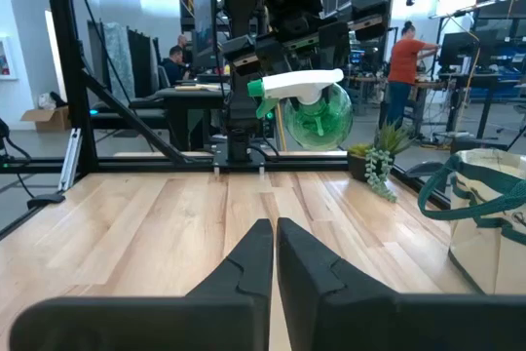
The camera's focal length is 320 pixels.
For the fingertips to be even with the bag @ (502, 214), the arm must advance 16.7 cm.
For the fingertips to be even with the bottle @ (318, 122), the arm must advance 27.2 cm.
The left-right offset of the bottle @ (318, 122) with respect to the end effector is 7.5 cm to the right.
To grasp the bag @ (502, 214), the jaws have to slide right.
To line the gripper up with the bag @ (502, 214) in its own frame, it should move 23.2 cm to the right and 8.0 cm down.
